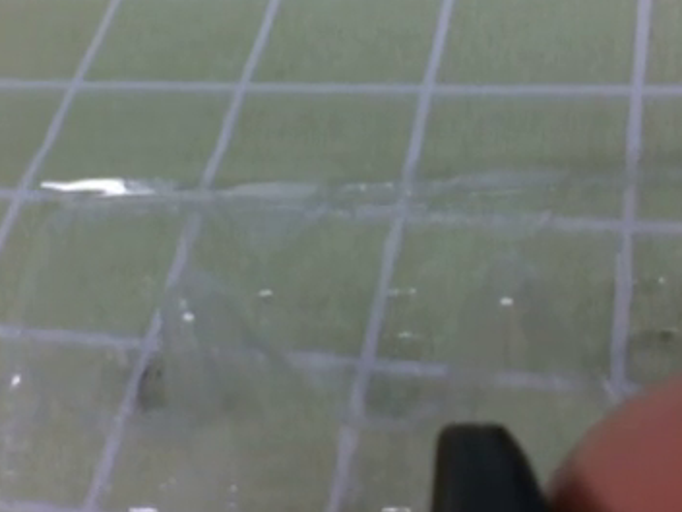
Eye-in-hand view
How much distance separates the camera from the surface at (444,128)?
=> Roughly 10.8 in
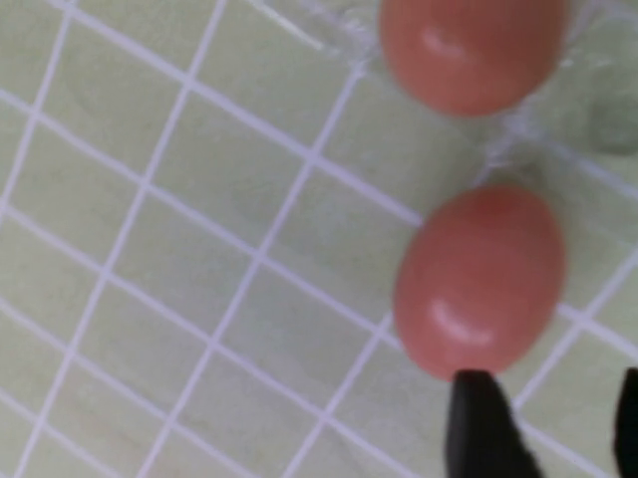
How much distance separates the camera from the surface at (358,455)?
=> Roughly 8.7 in
